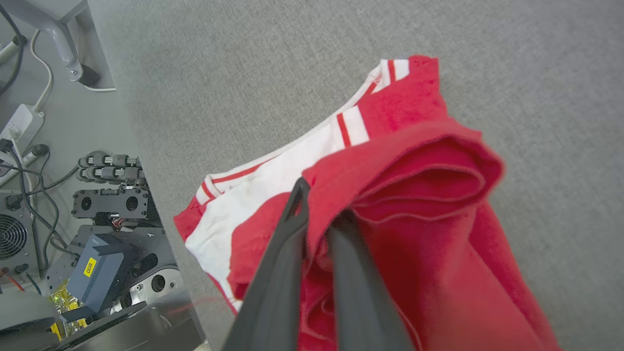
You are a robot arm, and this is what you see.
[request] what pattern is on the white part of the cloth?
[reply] It has red stripes on it.
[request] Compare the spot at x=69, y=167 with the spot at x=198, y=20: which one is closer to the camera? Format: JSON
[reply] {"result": "spot at x=198, y=20"}
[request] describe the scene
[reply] A dark two-fingered gripper is at a bunched-up piece of clothing on a plain grey surface. Past the surface's edge on the left there are cables, metal parts and a box-shaped device.
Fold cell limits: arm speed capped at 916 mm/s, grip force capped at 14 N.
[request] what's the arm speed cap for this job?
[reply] The arm speed is capped at 916 mm/s.
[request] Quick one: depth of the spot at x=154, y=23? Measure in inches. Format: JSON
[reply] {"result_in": 8.5}
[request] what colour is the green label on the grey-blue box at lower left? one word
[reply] Yellow
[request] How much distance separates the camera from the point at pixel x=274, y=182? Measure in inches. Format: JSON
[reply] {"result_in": 6.2}
